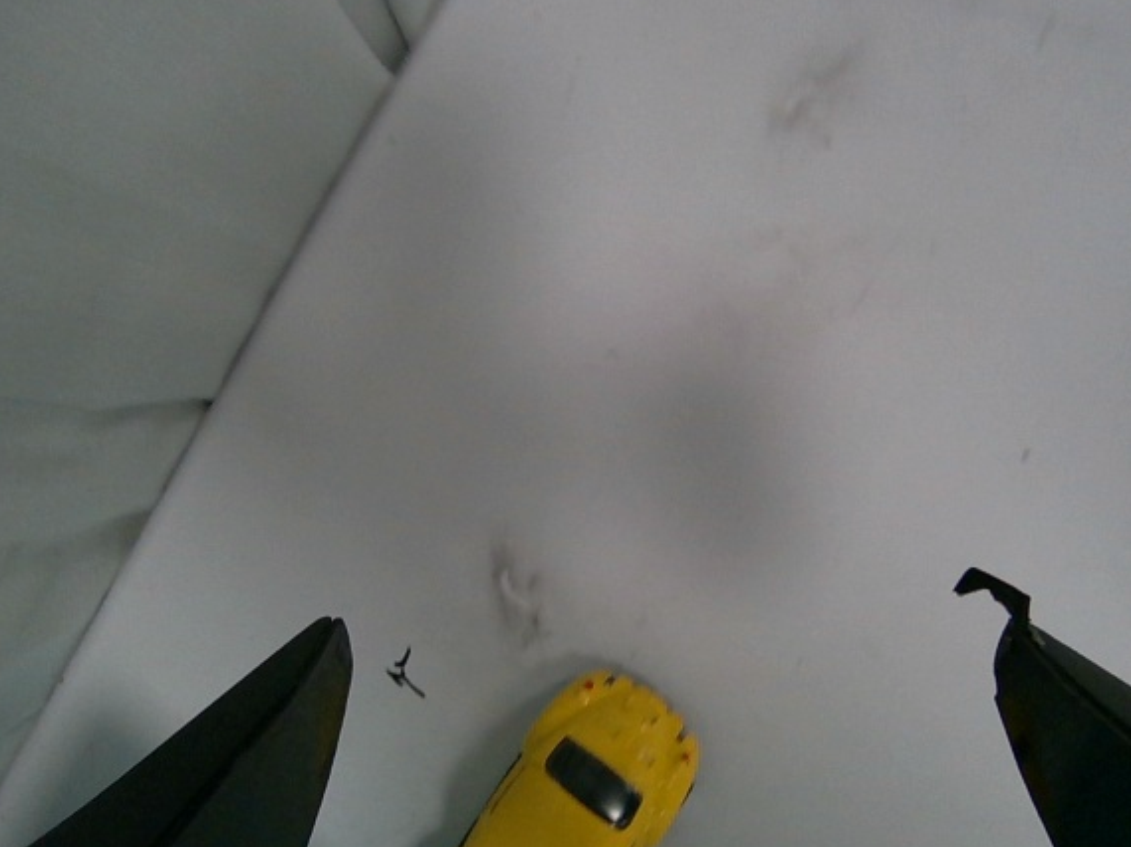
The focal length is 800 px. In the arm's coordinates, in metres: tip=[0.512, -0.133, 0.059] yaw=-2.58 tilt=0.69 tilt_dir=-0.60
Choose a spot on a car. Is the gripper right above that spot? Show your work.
Car: at (600, 780)
Where the gripper would land: (750, 578)
Error right in the picture ≈ -0.035 m
Error up in the picture ≈ -0.051 m
Picture right, in the arm's axes = (cos(yaw), sin(yaw)) = (cos(-2.58), sin(-2.58)) = (-0.846, -0.533)
Picture up, in the arm's axes = (-sin(yaw), cos(yaw)) = (0.533, -0.846)
Move = error right · picture right + error up · picture up = -0.035 · (-0.846, -0.533) + (-0.051) · (0.533, -0.846) = (0.002, 0.062) m
New position = tip + move = (0.512, -0.133) + (0.002, 0.062) = (0.514, -0.071) m
Length of the move = √(0.002² + 0.062²) = 0.062 m
Lined up (within 0.02 m)? 0.062 ≥ 0.02, so no
